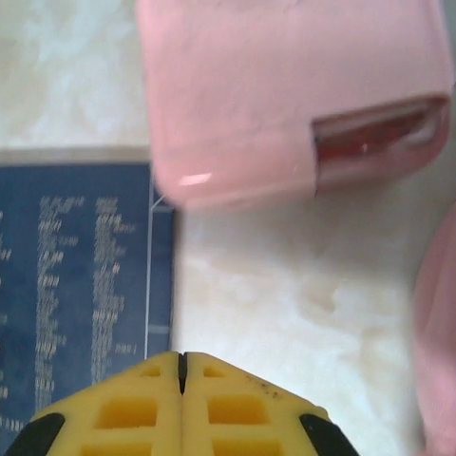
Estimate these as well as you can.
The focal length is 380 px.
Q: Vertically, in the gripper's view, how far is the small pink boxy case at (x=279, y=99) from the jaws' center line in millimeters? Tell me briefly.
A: Roughly 62 millimeters up.
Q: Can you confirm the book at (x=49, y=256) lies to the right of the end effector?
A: no
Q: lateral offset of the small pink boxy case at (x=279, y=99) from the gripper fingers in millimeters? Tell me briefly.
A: About 24 millimeters right, I think.
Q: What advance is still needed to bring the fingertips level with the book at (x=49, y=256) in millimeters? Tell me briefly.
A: About 76 millimeters along the axis.
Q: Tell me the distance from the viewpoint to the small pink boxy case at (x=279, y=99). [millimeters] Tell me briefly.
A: It's 94 millimeters away.
